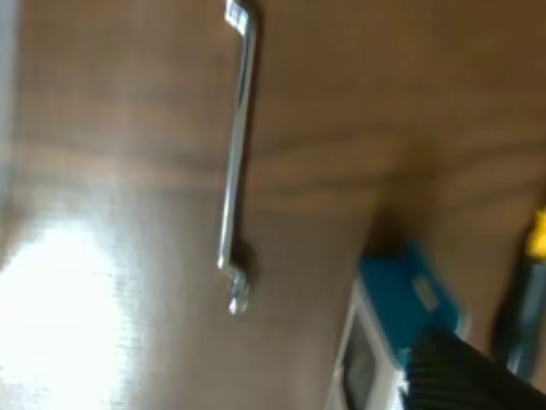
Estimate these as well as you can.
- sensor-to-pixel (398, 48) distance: 274mm
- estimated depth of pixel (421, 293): 278mm
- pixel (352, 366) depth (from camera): 301mm
